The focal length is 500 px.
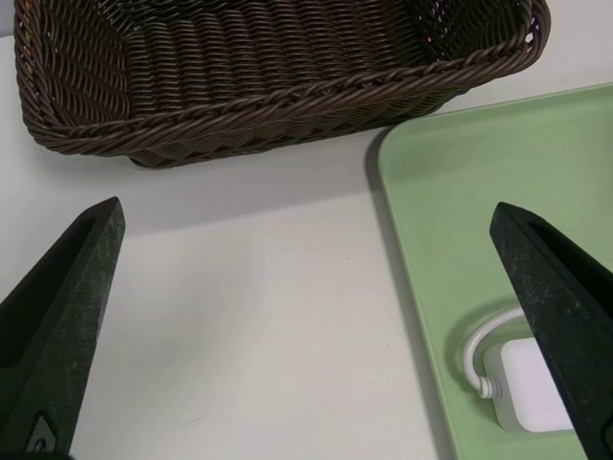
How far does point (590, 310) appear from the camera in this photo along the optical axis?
89 millimetres

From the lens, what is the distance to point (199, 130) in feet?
0.857

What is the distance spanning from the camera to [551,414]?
0.266 m

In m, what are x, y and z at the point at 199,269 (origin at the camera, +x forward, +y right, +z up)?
(0.334, -0.073, -0.027)

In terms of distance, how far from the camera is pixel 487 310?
317mm

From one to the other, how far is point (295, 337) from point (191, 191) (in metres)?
0.129

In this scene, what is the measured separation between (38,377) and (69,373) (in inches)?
0.52

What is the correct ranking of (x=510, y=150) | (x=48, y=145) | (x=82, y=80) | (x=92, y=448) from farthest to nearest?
(x=510, y=150) > (x=82, y=80) > (x=92, y=448) > (x=48, y=145)

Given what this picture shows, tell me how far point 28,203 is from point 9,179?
3.0 centimetres

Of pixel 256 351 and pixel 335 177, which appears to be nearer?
pixel 256 351

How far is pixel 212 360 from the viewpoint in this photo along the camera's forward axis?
0.312m

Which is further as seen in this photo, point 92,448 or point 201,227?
point 201,227

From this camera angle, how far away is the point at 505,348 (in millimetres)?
279

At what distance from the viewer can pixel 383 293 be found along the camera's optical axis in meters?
0.325

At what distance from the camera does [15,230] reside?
0.349m

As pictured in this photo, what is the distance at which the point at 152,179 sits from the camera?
0.360 meters

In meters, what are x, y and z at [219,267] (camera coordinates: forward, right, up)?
(0.334, -0.060, -0.026)

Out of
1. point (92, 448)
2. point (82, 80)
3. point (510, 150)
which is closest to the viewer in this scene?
point (92, 448)

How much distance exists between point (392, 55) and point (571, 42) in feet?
0.460

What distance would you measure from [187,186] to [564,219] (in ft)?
0.845

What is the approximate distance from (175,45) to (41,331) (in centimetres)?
36.1

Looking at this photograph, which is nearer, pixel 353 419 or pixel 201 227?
pixel 353 419

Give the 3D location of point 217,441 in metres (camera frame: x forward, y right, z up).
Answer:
(0.294, -0.054, -0.127)
